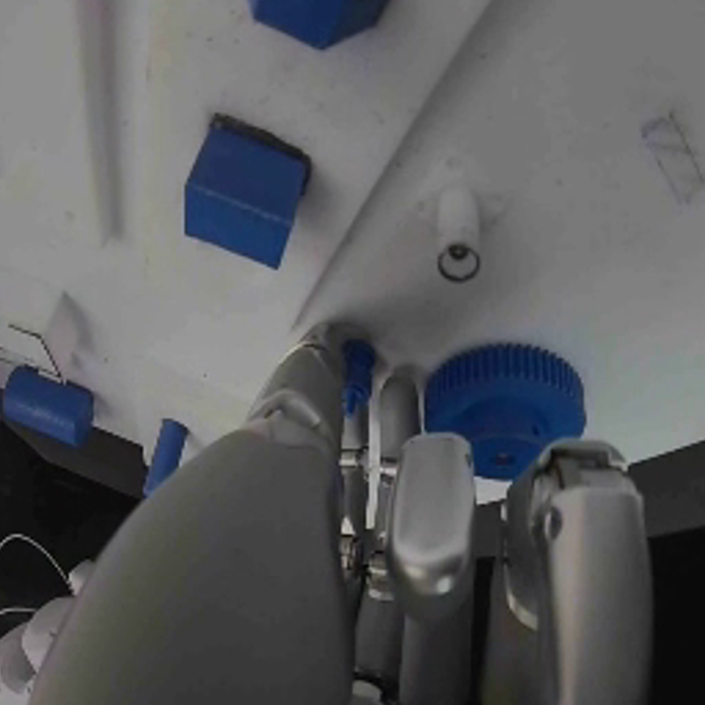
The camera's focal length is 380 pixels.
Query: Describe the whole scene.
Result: A grey robotic hand with several jointed fingers reaches over a pale work surface, with its fingers around a small blue part. Blue pieces are spread around it, including a toothed gear to the right and blocks and cylinders to the left, and a white peg stands on the surface. The area past the edge of the surface is dark, with some white cable at the lower left.
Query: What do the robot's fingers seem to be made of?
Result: They seem to be made of smooth grey metal, or plastic finished to look like metal.
Query: Depth of the spot at <9, 472> from the viewer? (in inches) A rough figure will do.
Result: 32
Query: From this vantage point, how far off is the small white peg near <461, 224>? (in inches) A rough figure will do.
Result: 3
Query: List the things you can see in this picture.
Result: A grey robotic hand, a blue gear, two blue blocks, a fat blue cylinder, a thinner blue cylinder, a small blue part at the fingers, a white peg, a pale work surface and some white cable are in view.
Query: How far does the camera sit from the spot at <359, 254>? (in inches) A rough figure will do.
Result: 4
Query: How far is the blue gear near <499, 408> from me, looking through this camera? (in inches) A rough figure will do.
Result: 4
